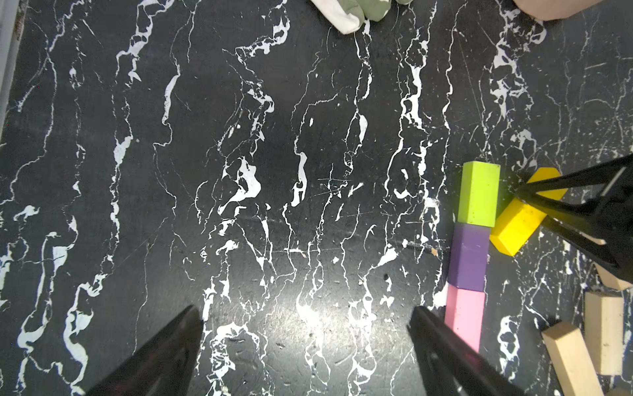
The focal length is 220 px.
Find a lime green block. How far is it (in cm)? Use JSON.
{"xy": [480, 176], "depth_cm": 22.4}
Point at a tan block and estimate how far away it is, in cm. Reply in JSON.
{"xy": [563, 340], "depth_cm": 22.4}
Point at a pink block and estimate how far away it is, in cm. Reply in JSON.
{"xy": [465, 301], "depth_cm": 21.9}
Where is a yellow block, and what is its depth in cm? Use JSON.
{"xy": [519, 220], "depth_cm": 22.1}
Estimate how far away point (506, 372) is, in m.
0.235
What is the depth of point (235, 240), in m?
0.222
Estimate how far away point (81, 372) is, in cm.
20.9
